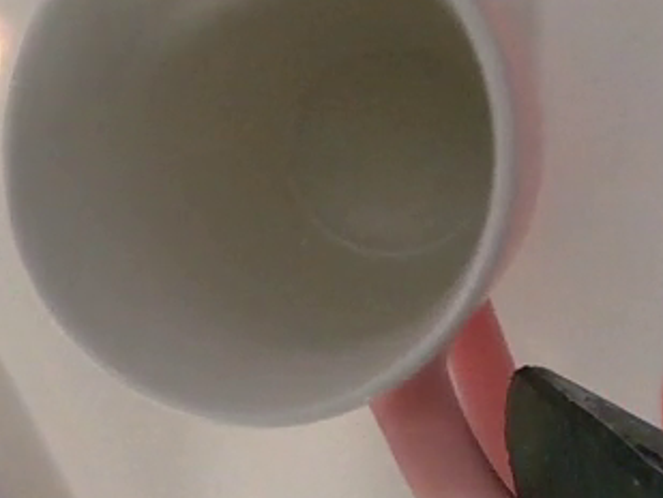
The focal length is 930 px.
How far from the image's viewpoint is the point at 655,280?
0.22m

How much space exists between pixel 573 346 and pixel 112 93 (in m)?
0.12

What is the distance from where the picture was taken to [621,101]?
0.22 meters

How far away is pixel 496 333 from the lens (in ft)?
0.74

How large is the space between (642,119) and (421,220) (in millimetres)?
54

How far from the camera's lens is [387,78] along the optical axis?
226 mm

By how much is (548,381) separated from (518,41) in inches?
4.28

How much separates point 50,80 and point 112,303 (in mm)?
39

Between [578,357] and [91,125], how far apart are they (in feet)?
0.42

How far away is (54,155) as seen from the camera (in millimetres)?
155

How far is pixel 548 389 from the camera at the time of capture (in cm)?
13.5

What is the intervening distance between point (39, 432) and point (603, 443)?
0.20 meters

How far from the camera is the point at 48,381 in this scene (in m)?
0.27

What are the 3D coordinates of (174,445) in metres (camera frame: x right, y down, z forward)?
(-0.045, 0.056, 0.261)

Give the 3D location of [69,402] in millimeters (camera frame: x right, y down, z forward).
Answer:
(-79, 46, 270)

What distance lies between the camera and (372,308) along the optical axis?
209mm

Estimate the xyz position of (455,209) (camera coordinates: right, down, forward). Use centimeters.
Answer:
(2.9, -0.9, 22.5)

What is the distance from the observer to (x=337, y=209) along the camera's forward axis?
0.23 metres
